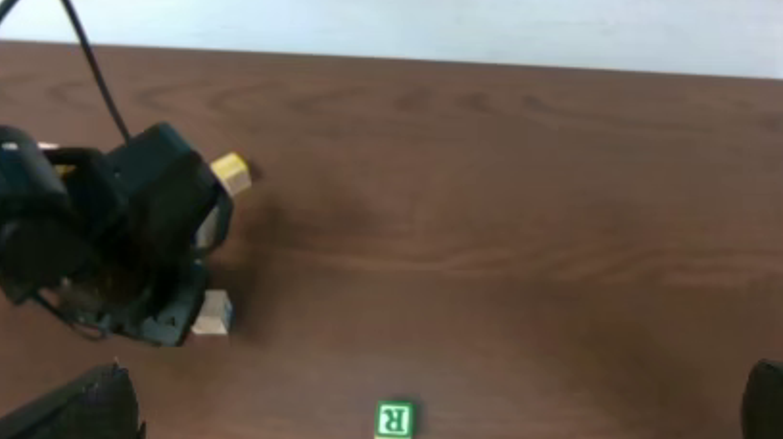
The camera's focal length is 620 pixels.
- By how much, and which way, is the block near column 394, row 413 off to the side of the gripper?
Options: 31 mm to the right | 31 mm to the left
- 31 mm to the left
- In the picture from the camera on the wrist, what's the up/down difference between the block near column 394, row 413 and the gripper's direction line?
Options: 316 mm up | 316 mm down
- 316 mm down
- Depth estimate for the block near column 394, row 413, please.
Options: 887 mm | 298 mm | 173 mm | 514 mm
- 514 mm
